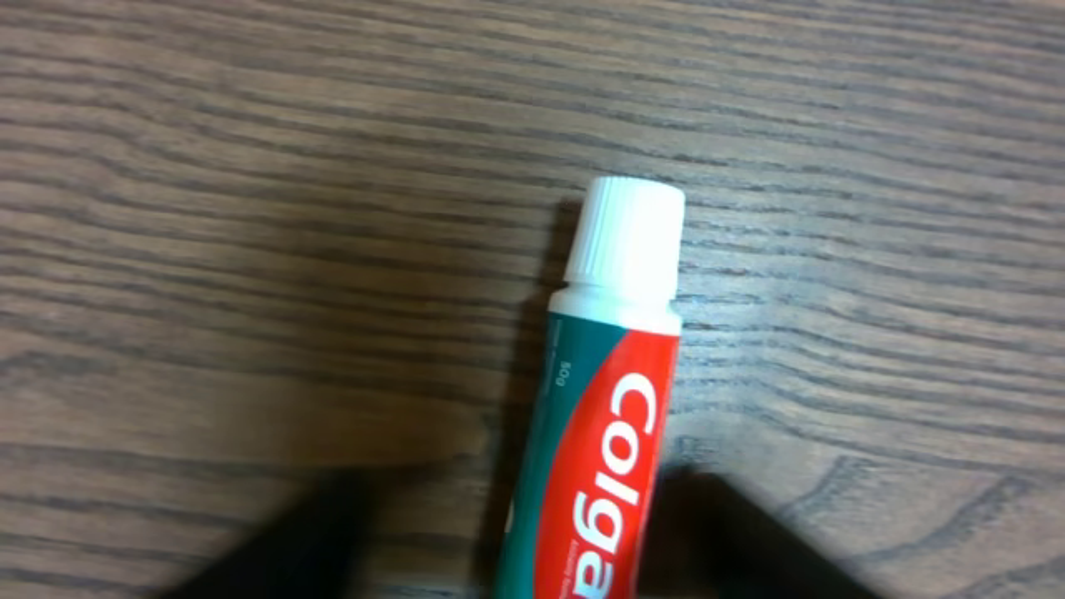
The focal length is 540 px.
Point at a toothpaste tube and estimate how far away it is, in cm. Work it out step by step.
Location: (583, 498)
Edges: (543, 384), (666, 406)
Apparent size = sqrt((666 - 543)**2 + (406 - 384)**2) = 125 px
True size ~ 2.0 cm
Depth = focal length * true size / apparent size = 540 * 2.0 / 125 = 8.6 cm
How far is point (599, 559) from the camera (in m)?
0.08
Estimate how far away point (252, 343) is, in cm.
10.4
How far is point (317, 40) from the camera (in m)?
0.11
